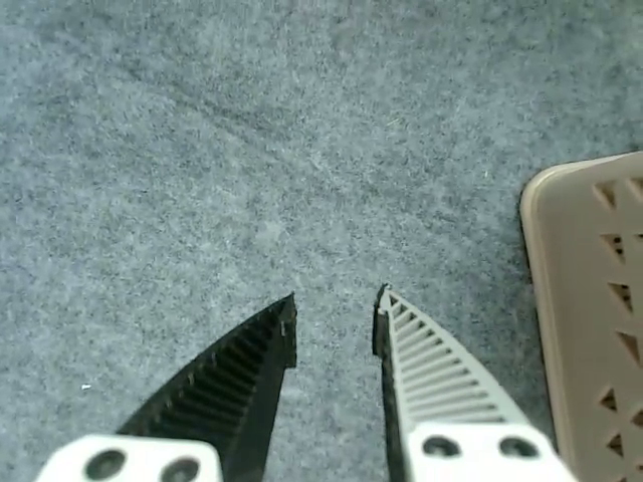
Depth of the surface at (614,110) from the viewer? 0.186 m
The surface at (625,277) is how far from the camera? 0.126 m
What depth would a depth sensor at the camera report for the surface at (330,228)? 0.183 m
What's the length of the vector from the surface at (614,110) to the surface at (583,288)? 0.086 m
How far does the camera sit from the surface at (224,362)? 0.103 m
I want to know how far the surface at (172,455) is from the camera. 0.073 m
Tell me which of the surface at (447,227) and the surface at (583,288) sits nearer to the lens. The surface at (583,288)
